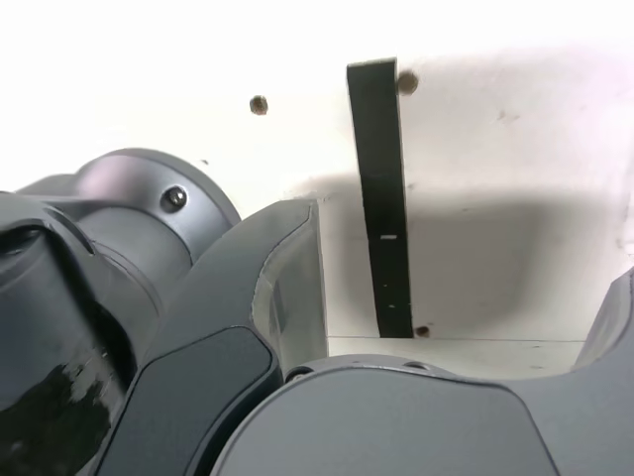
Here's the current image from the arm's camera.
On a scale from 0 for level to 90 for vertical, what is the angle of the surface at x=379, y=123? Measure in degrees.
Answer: 0°
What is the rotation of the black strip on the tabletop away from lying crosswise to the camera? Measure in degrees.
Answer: 80°
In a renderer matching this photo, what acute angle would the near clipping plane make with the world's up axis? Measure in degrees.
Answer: 58°
